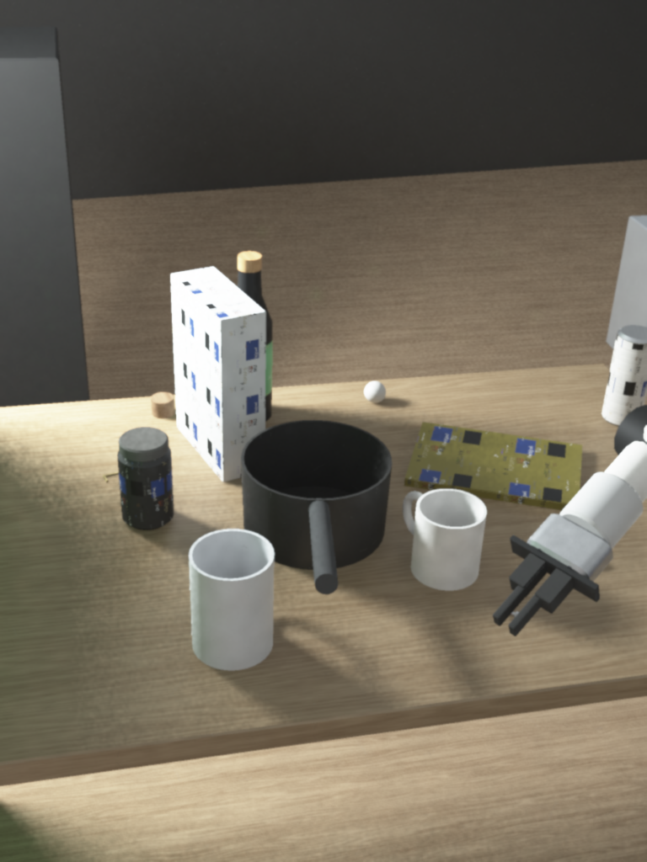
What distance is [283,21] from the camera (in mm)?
4437

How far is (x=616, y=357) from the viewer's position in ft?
4.77

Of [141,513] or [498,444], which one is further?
[498,444]

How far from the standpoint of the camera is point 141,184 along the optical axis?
180.67 inches

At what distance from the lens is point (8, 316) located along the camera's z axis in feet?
7.24

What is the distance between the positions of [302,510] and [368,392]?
393 millimetres

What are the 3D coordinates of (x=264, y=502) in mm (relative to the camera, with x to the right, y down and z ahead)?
(-64, 77, 1174)

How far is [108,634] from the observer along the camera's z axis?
3.594ft

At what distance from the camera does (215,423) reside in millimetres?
1318

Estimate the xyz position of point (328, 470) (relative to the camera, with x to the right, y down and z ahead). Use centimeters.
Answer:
(0.7, 4.9, 132.1)

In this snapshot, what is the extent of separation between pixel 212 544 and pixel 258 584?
0.08 meters

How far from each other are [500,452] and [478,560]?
0.858ft

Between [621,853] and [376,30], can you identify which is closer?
[621,853]

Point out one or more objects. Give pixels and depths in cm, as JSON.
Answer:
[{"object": "can", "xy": [627, 375], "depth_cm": 144.9}, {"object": "cylinder", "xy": [163, 405], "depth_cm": 145.9}]

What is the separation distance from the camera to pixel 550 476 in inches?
53.48

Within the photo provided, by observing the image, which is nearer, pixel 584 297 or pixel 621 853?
pixel 621 853

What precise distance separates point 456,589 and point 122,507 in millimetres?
390

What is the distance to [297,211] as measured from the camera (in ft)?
14.76
